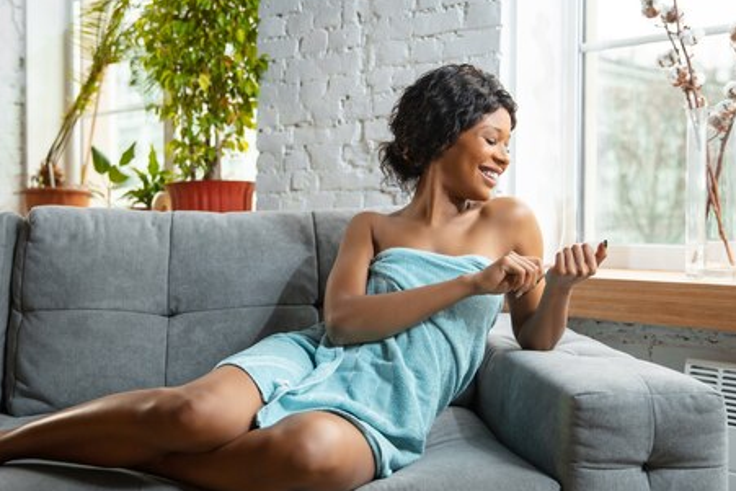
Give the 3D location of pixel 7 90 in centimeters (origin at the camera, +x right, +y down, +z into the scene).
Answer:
(-186, -80, 476)

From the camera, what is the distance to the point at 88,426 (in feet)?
4.86

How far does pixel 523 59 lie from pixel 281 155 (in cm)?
98

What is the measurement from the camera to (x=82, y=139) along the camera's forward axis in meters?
4.86

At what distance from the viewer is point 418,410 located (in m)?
1.62

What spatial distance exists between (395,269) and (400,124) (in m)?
0.34

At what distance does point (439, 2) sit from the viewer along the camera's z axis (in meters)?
2.86

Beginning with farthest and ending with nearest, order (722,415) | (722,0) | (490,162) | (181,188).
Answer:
(181,188)
(722,0)
(490,162)
(722,415)

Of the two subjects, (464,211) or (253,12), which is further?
(253,12)

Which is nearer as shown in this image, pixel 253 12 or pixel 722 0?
pixel 722 0

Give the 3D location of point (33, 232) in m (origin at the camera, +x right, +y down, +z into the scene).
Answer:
(-0.73, -0.03, 2.01)

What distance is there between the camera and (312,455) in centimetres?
137

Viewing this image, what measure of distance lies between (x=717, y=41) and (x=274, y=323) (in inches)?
56.7

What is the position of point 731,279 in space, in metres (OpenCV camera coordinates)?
(0.83, 0.08, 2.21)

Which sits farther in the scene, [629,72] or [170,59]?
[170,59]

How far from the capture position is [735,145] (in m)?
2.28

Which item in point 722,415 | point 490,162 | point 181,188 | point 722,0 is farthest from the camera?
point 181,188

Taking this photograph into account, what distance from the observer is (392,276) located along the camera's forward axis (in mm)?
1801

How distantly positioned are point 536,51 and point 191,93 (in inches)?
55.8

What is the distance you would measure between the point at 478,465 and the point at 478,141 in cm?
65

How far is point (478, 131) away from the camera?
187 centimetres

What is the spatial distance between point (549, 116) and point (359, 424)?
5.28ft

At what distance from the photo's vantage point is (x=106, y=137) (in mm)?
4771
